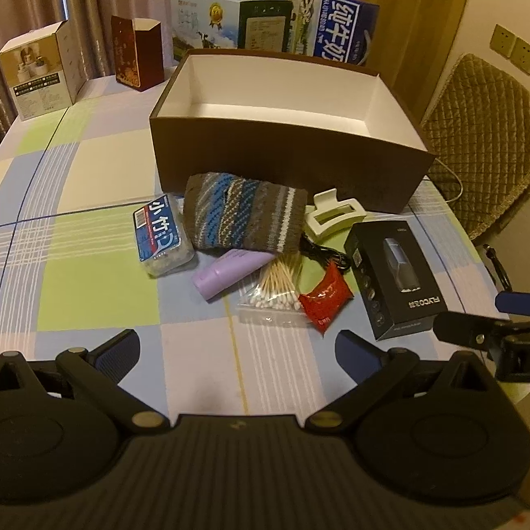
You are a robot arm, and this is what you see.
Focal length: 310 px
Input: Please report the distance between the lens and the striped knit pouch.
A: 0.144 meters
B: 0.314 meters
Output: B
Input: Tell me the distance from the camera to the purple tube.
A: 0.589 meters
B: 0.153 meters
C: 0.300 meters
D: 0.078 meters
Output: C
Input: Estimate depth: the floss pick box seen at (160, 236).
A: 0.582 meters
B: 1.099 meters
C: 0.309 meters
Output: C
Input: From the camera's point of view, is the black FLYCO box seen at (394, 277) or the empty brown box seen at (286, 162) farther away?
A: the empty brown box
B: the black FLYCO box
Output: A
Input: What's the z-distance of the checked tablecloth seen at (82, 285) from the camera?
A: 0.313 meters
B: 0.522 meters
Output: A
